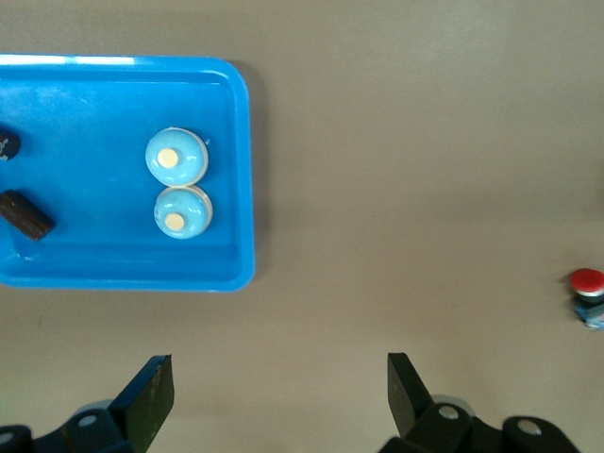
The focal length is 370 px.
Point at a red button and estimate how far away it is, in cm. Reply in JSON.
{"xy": [586, 280], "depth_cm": 45.2}
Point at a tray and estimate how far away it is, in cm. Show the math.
Position in the image: (85, 115)
Edge pixels: (126, 57), (126, 289)
Size in pixels = 289 - 57 = 232 px
Physical size ≈ 26.6 cm
Depth = focal length · physical size / size in pixels = 370 · 26.6 / 232 = 42.4 cm
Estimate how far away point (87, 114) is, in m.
0.399
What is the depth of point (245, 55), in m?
0.376
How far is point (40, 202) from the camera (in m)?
0.440
